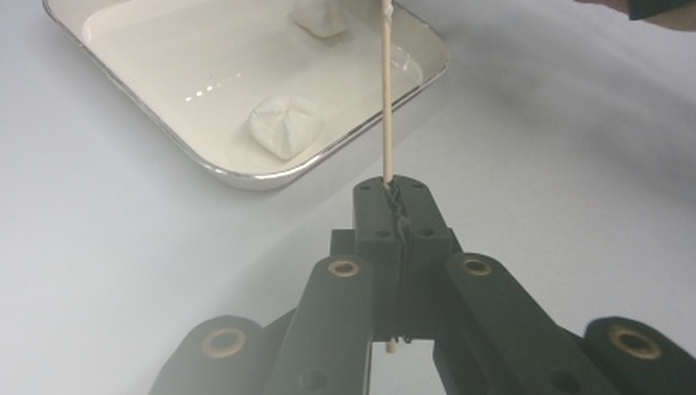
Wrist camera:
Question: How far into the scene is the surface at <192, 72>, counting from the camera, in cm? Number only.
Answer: 17.7

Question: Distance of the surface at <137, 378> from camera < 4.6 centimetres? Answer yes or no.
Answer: no

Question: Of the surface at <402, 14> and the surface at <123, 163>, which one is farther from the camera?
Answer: surface at <402, 14>

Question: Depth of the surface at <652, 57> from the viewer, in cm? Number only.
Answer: 28.5

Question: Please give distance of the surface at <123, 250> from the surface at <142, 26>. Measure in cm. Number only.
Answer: 12.3

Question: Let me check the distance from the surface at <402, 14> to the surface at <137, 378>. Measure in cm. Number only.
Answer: 21.0

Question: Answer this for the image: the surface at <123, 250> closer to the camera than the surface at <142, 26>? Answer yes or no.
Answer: yes

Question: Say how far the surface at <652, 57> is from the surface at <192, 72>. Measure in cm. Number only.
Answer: 33.4

